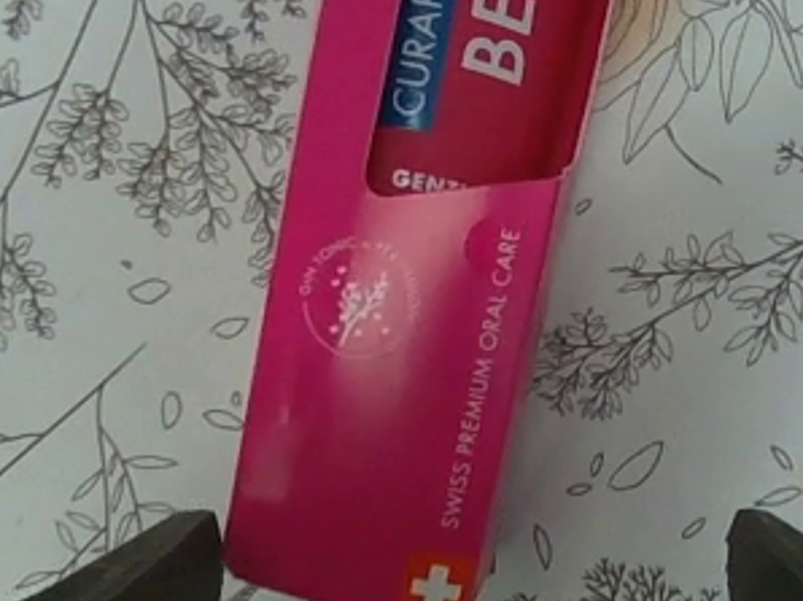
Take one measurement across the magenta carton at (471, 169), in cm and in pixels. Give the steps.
Actual size ≈ 3.6 cm
Edges: (298, 135), (565, 188)
Size in pixels = √((565 − 298)² + (188 − 135)²) = 272 px
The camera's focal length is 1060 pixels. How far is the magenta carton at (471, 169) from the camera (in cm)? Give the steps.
Distance = focal length × actual size / size in pixels = 1060 × 3.6 / 272 = 14.0 cm
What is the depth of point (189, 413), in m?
0.182
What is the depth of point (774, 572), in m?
0.127
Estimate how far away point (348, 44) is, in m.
0.139
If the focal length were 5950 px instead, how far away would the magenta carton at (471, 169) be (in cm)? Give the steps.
Distance = focal length × actual size / size in pixels = 5950 × 3.6 / 272 = 78.8 cm
